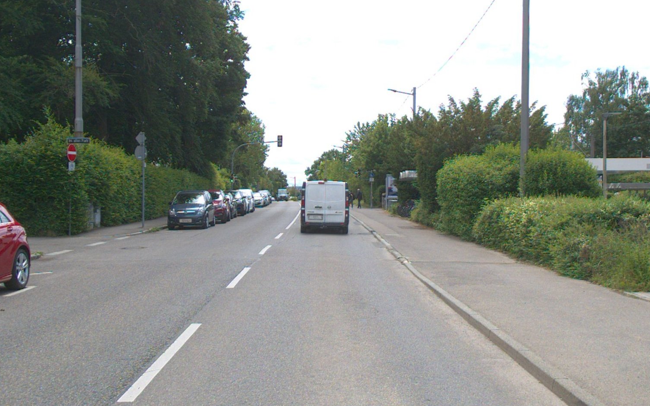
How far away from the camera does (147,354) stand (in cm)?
657

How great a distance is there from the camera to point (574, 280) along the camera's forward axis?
40.3 feet

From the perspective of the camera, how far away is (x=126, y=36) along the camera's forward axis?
40.1m

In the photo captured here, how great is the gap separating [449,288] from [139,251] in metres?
10.3

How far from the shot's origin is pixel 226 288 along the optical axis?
11.2m

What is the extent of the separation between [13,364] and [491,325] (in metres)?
4.88

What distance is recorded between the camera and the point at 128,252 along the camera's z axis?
18.5m

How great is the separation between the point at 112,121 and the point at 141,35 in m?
9.17

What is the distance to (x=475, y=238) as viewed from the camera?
2258 cm

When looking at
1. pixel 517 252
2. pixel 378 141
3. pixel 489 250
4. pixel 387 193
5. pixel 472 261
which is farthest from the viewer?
pixel 378 141

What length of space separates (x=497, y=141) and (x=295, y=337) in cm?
2330

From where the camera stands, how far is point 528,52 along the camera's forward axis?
883 inches

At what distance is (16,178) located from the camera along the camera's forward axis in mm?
23667

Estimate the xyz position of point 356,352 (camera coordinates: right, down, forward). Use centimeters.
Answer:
(30, 137, 670)

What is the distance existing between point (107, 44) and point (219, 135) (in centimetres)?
1737

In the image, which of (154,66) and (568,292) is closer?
(568,292)

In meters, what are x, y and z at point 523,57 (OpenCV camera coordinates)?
(6.49, -4.52, 22.49)

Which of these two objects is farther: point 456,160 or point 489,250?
point 456,160

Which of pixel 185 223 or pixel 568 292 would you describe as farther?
pixel 185 223

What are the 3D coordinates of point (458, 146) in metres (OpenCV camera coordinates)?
(6.15, -2.47, 31.86)

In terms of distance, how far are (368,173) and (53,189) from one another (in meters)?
47.6

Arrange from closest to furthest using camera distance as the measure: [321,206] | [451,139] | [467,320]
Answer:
[467,320] < [321,206] < [451,139]

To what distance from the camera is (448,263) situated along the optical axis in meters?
15.3
